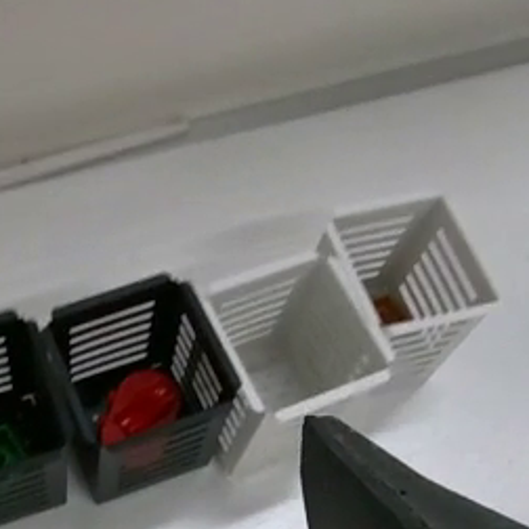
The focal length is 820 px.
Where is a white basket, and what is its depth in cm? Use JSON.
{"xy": [406, 252], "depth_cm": 53.4}
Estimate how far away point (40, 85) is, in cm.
56.5
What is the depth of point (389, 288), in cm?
56.4
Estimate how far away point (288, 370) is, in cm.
54.4
